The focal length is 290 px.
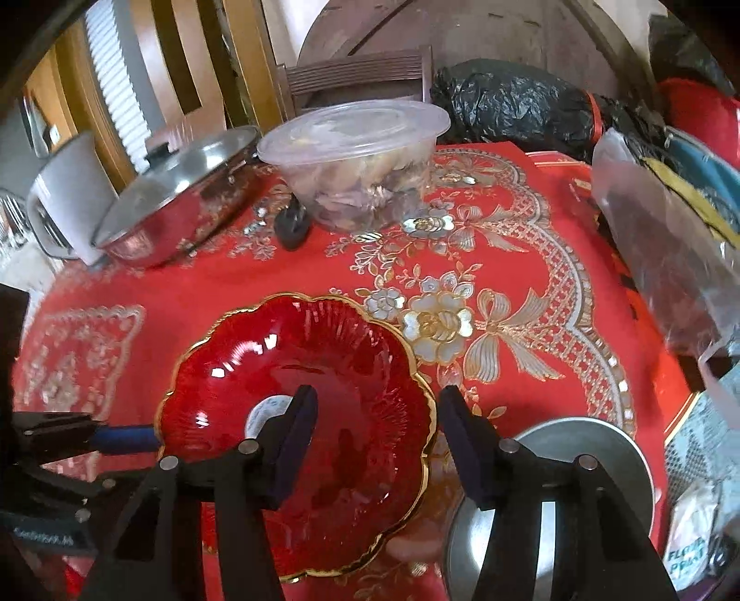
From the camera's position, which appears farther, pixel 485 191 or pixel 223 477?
pixel 485 191

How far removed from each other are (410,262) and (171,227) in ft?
0.791

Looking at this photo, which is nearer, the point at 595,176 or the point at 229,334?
the point at 229,334

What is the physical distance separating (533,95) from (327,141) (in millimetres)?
432

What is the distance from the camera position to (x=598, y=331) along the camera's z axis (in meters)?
0.161

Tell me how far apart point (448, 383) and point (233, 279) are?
20.1 cm

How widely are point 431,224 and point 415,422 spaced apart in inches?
6.93

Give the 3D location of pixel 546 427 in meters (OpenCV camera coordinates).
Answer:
(0.069, 0.045, 0.095)

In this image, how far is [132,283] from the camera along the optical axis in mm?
267

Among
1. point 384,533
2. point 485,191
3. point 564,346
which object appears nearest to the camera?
point 384,533

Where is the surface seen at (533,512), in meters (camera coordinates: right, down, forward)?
(0.037, 0.046, 0.048)

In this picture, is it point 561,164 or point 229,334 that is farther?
point 561,164

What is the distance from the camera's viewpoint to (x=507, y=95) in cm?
34.0

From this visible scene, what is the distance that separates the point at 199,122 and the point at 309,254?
0.847 m

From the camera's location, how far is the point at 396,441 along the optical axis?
0.450 ft

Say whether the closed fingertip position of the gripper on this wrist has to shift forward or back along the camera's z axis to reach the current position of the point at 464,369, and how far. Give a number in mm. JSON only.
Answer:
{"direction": "forward", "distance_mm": 33}

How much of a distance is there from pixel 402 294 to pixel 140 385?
0.236 metres

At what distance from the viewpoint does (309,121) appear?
22.8cm

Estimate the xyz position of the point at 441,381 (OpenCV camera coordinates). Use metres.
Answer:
(0.037, 0.037, 0.160)

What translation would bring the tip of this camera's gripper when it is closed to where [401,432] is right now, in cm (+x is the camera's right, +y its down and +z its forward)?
(1.1, 2.1, 0.6)

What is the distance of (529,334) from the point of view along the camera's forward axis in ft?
0.553

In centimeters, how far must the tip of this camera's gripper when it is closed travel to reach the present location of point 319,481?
6.1

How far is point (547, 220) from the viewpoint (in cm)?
23.2

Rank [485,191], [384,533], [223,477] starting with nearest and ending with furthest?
[223,477], [384,533], [485,191]

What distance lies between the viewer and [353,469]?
13.6cm

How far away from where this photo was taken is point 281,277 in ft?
0.743

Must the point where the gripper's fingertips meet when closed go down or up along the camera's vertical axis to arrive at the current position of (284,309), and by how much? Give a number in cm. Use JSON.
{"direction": "up", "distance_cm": 4.1}
